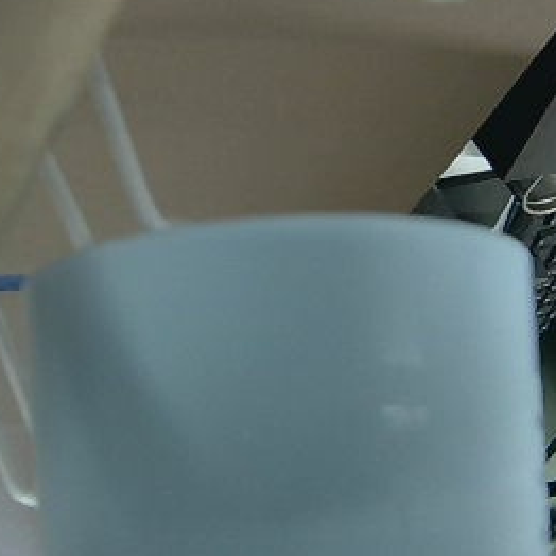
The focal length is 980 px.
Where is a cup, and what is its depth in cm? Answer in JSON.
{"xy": [293, 446], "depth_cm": 9.9}
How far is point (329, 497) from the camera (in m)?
0.099
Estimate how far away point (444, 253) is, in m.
0.108
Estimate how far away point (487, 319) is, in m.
0.112
